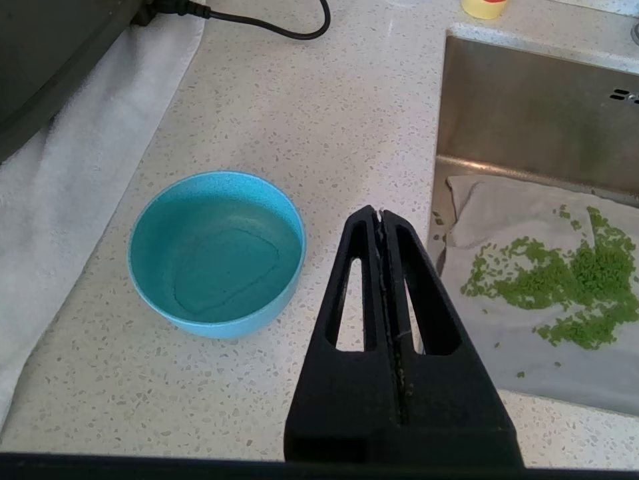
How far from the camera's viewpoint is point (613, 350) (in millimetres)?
526

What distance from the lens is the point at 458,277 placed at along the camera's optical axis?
0.55 m

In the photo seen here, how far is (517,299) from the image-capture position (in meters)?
0.54

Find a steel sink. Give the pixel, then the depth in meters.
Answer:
(542,134), 0.579 meters

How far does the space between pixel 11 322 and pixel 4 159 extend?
123 mm

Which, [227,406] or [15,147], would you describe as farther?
[15,147]

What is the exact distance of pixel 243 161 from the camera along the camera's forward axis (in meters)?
0.37

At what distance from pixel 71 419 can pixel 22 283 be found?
105mm

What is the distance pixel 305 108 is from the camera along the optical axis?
40.6 cm

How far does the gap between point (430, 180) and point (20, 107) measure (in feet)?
1.03

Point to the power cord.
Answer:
(303, 37)

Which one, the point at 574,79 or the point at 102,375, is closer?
the point at 102,375

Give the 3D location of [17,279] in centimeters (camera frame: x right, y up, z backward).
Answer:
(-21.9, -2.8, -31.9)

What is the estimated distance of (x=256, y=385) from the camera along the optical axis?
0.967 feet

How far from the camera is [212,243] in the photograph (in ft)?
1.05

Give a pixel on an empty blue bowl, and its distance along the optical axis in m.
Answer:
(216, 253), 0.318 m

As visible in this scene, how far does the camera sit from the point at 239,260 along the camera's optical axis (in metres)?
0.32

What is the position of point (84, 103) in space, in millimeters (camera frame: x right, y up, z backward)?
(-203, 118, -379)

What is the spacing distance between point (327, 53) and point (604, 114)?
0.37 meters

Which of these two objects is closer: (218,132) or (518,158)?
(218,132)
